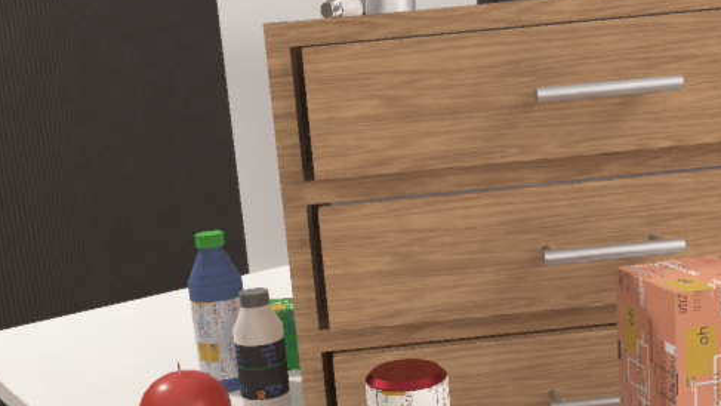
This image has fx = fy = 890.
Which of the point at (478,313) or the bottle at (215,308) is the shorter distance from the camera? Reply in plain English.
The point at (478,313), I think.
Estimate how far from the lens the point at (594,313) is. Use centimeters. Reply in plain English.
69.2 centimeters, roughly.
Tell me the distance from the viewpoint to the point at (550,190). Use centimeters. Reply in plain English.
Roughly 66.5 centimeters from the viewpoint.
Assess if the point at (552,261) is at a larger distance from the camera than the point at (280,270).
no
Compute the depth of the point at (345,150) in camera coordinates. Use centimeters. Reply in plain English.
Estimated at 65.4 centimeters.
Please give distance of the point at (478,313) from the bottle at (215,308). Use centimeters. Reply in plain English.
36.0 centimeters or so.
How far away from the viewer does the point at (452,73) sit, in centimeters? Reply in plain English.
Maybe 65.0 centimeters.
